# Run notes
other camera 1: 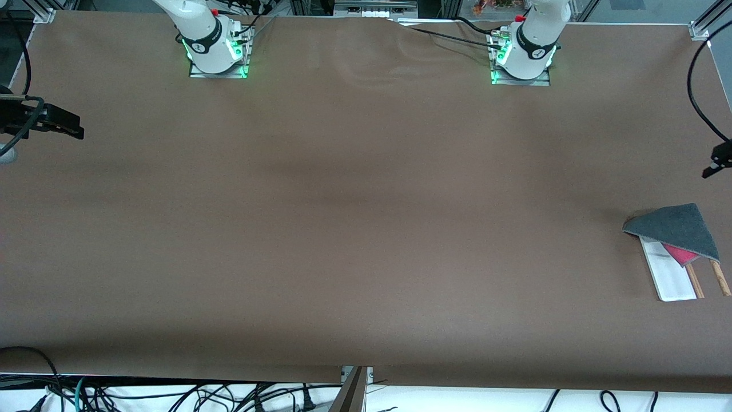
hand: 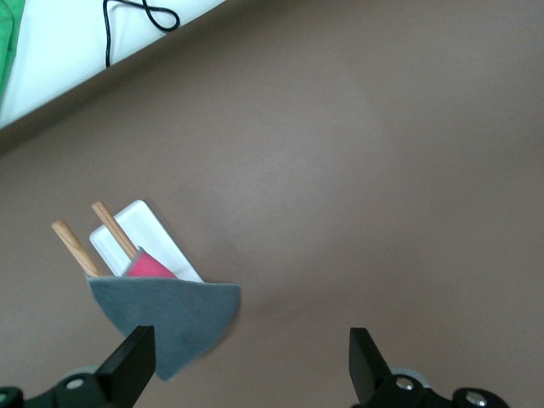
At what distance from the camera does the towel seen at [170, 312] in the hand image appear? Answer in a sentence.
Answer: The distance from the camera to the towel seen at [170, 312] in the hand image is 17.6 in.
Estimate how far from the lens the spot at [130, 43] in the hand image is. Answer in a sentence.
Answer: The picture puts the spot at [130, 43] in the hand image at a depth of 21.4 in.
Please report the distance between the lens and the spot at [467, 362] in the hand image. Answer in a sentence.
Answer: The estimated depth of the spot at [467, 362] in the hand image from the camera is 20.8 in.
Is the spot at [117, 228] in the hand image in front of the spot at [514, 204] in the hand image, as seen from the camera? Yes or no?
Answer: Yes
